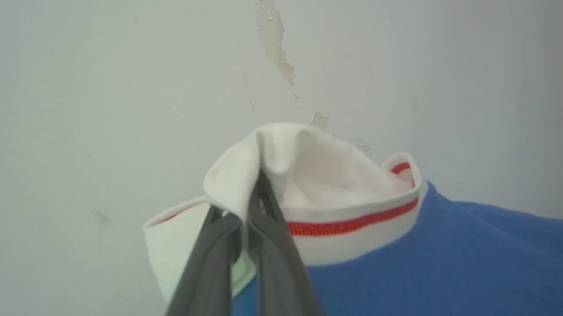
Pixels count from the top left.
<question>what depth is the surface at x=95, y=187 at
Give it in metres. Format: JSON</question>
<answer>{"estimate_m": 0.247}</answer>
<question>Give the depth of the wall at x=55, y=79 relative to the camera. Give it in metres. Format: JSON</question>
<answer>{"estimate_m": 0.227}</answer>
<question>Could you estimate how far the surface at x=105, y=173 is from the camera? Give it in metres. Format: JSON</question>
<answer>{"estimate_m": 0.248}</answer>
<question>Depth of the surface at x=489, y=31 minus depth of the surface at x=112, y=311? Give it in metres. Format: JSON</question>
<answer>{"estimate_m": 0.048}</answer>
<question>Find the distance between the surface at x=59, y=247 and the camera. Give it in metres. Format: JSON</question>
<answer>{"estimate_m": 0.242}</answer>
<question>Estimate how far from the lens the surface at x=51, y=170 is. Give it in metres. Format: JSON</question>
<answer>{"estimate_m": 0.233}</answer>
